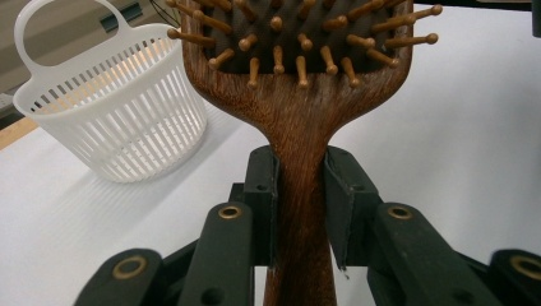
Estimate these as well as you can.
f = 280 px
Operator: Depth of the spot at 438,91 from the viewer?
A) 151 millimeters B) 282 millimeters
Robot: B
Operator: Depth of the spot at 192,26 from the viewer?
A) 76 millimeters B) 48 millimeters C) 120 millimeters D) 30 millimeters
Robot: A
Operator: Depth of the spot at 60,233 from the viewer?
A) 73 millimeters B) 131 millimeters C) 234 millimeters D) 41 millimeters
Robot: C
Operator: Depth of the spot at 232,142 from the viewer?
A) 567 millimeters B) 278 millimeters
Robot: B
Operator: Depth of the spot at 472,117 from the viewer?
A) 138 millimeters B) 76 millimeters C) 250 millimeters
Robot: C
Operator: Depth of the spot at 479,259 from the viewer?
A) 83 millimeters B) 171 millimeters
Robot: B
